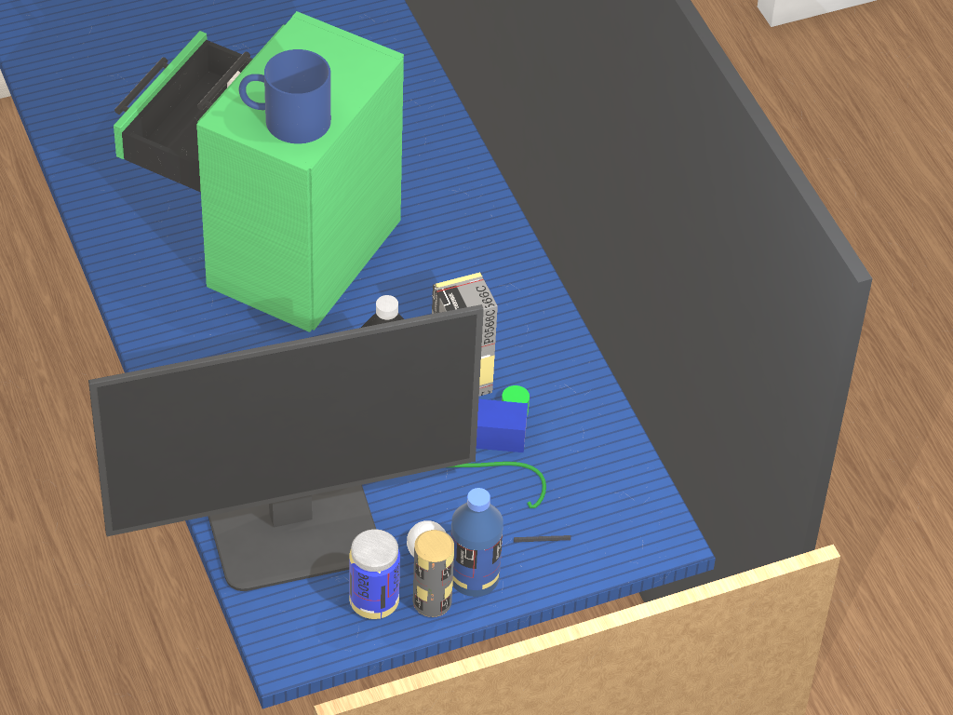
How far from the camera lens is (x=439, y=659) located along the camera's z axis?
14.895 ft

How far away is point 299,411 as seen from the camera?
3.620 meters

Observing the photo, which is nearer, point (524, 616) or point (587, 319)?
point (524, 616)

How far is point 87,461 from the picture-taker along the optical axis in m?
4.785

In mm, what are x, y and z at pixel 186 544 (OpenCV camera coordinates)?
(-493, 317, 4676)

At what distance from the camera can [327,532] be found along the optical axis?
380.6 cm

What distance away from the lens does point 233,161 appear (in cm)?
386.8

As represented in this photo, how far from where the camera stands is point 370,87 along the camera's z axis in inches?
154.05

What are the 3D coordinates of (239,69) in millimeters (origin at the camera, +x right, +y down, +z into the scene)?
(-355, -431, 4118)

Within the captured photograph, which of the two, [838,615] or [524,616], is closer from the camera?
[524,616]

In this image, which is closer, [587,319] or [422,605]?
[422,605]

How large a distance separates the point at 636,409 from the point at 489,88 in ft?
2.151

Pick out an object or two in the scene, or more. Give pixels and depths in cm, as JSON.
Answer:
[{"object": "monitor", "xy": [288, 438], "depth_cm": 365.5}]

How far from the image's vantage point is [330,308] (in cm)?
408.8

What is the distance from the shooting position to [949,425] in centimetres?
490.3

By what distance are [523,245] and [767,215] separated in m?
0.608

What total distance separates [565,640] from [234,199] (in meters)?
0.952

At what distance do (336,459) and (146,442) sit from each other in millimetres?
279
